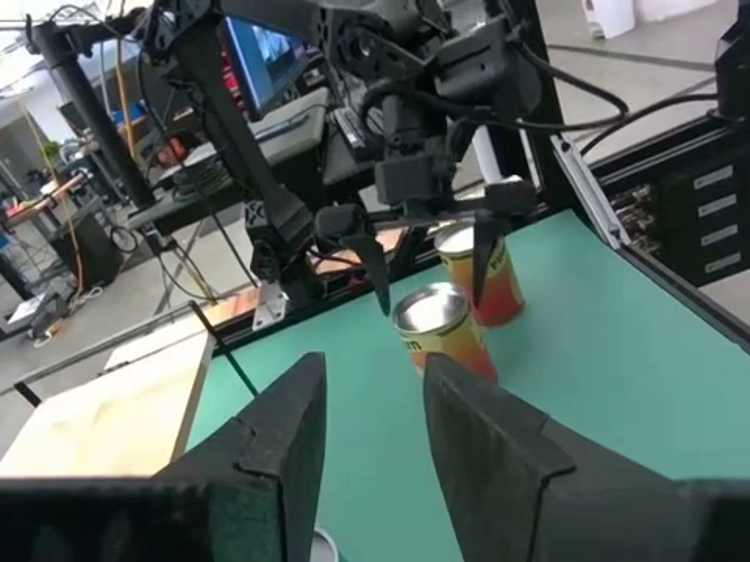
The lateral offset of the bare silver lid located at (430,309) from the gripper fingertips is 7.5 cm to the right.
Along the gripper's pointing direction, the bare silver lid located at (430,309) lies ahead of the fingertips by 30.6 cm.
